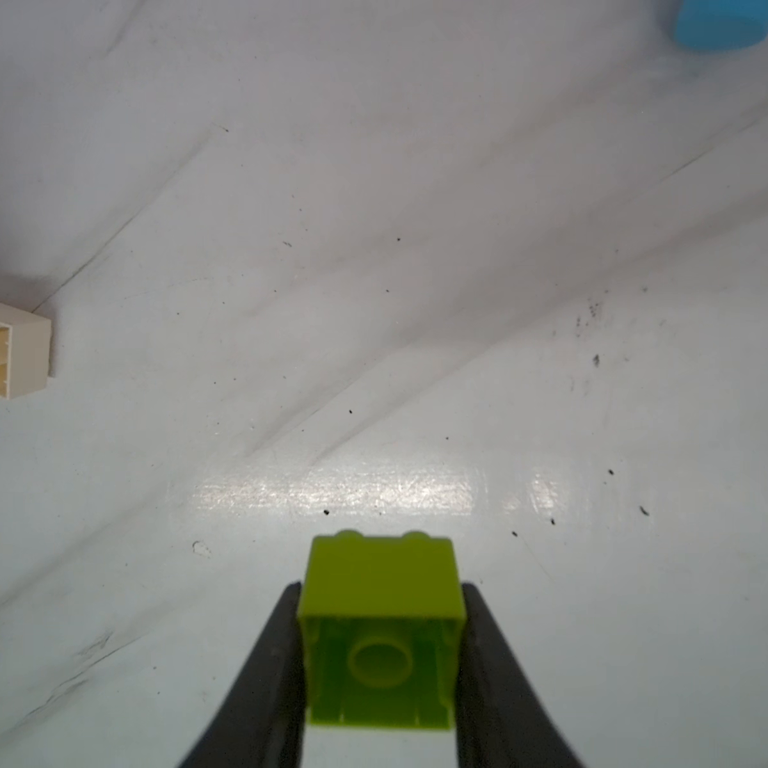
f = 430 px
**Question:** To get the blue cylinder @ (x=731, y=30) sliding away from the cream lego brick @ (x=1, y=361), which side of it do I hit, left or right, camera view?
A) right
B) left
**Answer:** B

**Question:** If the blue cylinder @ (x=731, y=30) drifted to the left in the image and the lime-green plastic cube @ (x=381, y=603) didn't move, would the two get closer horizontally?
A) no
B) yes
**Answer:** B

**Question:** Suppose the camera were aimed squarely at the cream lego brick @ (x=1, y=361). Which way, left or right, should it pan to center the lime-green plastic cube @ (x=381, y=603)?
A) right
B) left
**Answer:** A

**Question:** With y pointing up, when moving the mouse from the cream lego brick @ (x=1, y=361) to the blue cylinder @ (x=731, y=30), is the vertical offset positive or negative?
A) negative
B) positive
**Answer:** B

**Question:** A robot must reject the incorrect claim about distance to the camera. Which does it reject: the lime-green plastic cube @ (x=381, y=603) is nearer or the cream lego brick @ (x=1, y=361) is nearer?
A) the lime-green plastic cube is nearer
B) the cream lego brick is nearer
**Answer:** B

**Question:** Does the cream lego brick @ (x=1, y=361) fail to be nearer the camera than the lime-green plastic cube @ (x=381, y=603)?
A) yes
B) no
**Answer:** A

